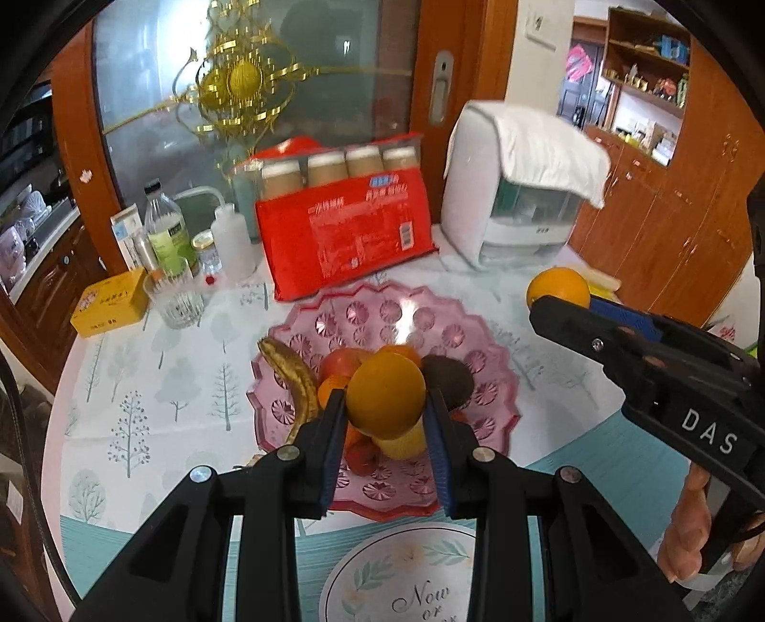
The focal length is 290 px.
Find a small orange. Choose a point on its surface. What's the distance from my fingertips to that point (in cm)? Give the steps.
Where the fingertips would meet: pixel (380, 401), depth ≈ 13.1 cm
Small orange: pixel (333, 381), depth ≈ 25.8 cm
Forward = object depth − fingertip depth = 25.8 − 13.1 = 12.7 cm
Right of the fingertips ≈ -4.2 cm
Down from the fingertips ≈ 1.6 cm
Straight-line distance = √(forward² + right² + down²) = √(12.7² + (-4.2)² + 1.6²) = 13.5 cm
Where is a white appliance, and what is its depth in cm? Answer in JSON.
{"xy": [521, 169], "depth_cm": 33.5}
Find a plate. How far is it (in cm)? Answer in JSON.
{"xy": [367, 316], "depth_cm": 37.5}
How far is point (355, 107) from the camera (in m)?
0.436
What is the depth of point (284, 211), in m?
0.351
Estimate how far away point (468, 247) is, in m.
0.488
